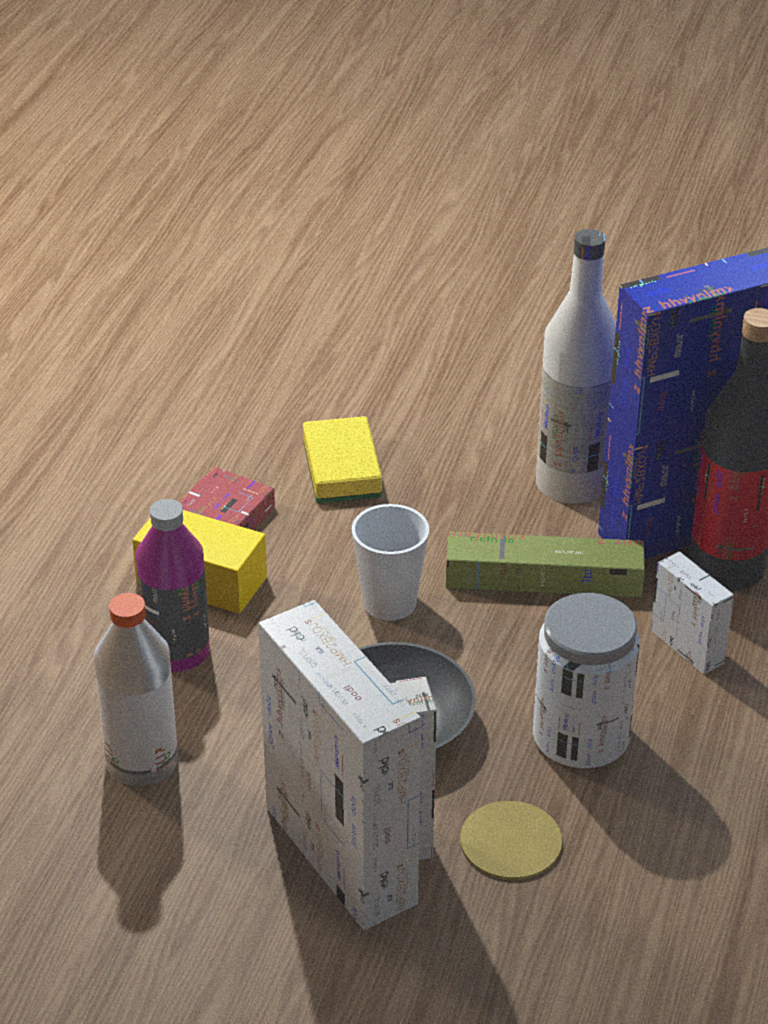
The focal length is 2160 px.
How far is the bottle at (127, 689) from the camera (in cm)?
189.4
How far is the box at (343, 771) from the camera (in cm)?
188.2
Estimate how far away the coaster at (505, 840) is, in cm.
188.2
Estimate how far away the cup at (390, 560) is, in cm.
210.4
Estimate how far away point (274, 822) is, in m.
1.903
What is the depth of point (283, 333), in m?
2.481
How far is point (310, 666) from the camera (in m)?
1.733
